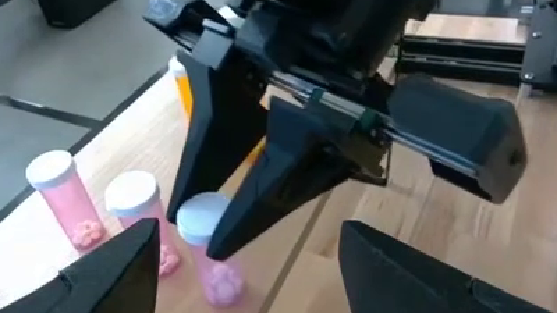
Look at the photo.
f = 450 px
Question: Straight-line distance, gripper fingertips to the pink medicine bottle at pixel (x=201, y=213)?
Answer: 94 millimeters.

